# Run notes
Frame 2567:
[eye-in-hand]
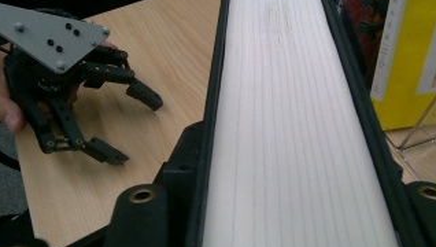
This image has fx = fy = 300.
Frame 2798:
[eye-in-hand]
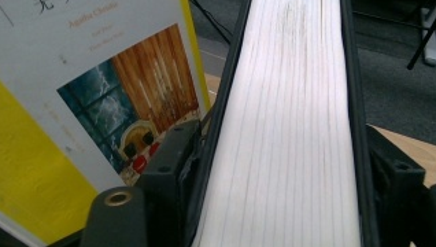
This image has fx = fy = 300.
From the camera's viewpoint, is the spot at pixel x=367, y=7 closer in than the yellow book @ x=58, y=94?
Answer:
no
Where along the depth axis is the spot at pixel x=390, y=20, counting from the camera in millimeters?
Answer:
1508
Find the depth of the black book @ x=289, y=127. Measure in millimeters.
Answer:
82
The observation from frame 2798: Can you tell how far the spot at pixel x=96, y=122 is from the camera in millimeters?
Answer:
188
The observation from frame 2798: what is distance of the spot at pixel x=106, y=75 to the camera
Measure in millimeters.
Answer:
181
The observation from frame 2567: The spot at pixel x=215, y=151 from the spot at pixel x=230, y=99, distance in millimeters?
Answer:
19
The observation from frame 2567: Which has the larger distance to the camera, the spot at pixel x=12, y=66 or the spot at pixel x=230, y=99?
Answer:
spot at pixel x=12, y=66
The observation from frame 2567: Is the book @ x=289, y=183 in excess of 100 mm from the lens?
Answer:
no
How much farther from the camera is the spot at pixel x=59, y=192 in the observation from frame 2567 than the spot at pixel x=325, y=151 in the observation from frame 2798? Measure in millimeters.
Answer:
224
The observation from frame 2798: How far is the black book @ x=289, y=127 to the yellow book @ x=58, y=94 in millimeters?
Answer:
134
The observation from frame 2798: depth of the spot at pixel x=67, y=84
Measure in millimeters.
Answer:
167
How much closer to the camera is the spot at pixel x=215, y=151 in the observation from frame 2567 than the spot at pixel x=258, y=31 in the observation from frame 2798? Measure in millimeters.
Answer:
26
